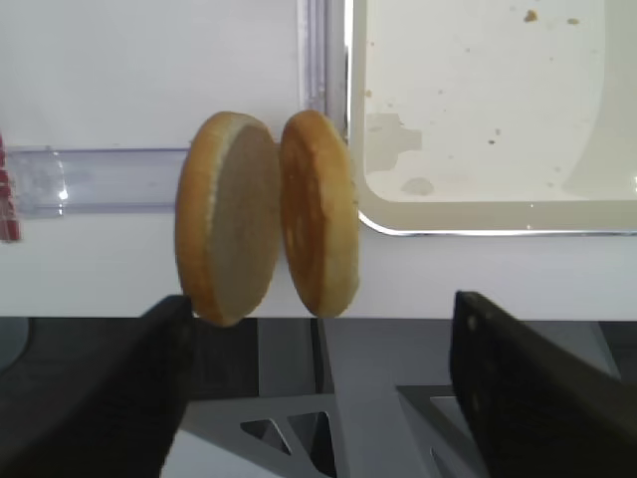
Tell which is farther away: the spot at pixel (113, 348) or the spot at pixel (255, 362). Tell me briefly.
The spot at pixel (255, 362) is deeper.
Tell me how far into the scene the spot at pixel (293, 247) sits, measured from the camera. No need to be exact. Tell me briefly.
Roughly 22 cm.
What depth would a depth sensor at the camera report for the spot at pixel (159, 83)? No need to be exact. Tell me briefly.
I'd estimate 24 cm.
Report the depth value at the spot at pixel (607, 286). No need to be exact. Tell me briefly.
Approximately 27 cm.
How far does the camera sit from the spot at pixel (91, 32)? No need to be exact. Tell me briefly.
About 24 cm from the camera.
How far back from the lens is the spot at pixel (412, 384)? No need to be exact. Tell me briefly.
Estimated at 53 cm.
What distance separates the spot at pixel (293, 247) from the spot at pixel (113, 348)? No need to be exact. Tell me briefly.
Best guess: 14 cm.
